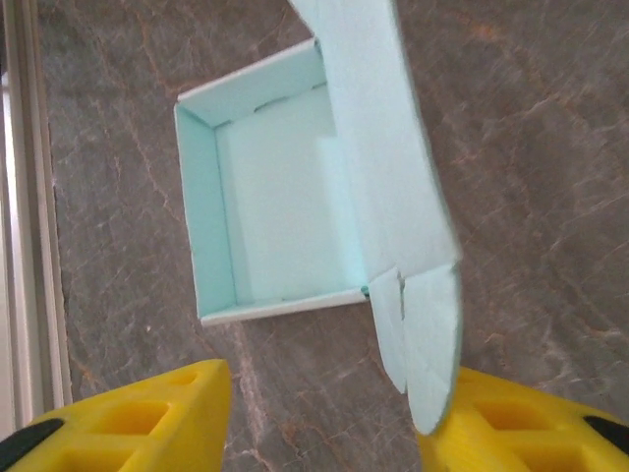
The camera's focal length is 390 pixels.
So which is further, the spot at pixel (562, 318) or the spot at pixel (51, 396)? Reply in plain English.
The spot at pixel (51, 396) is the farther one.

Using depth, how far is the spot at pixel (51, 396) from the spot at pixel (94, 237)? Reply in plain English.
Around 12.5 centimeters.

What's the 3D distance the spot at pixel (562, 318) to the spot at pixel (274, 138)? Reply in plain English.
Around 21.0 centimeters.

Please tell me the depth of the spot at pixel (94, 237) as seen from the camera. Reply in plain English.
I'd estimate 30.7 centimeters.

